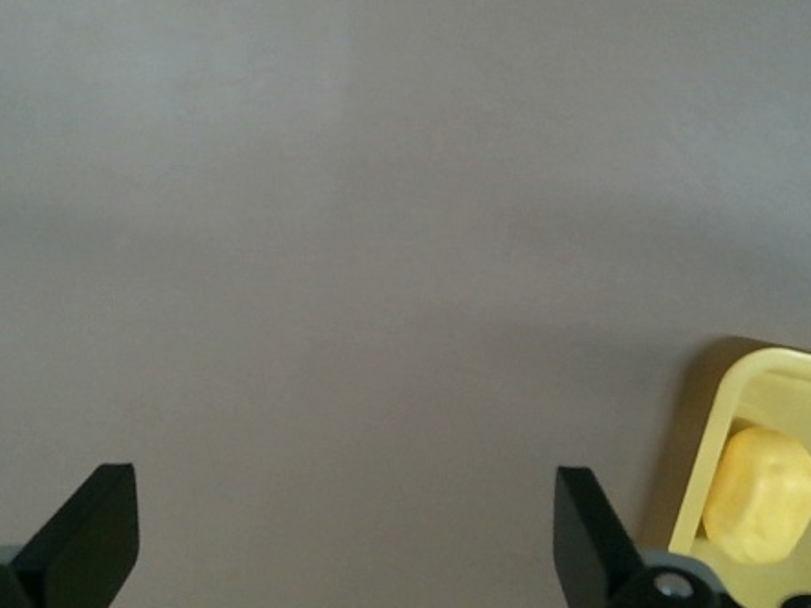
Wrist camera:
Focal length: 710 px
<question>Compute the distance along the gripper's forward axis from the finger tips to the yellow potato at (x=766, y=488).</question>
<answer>27.3 centimeters</answer>
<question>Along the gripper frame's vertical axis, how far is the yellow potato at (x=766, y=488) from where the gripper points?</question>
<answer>Down 11.6 centimeters</answer>
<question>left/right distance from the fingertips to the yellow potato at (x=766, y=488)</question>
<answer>Right 24.7 centimeters</answer>
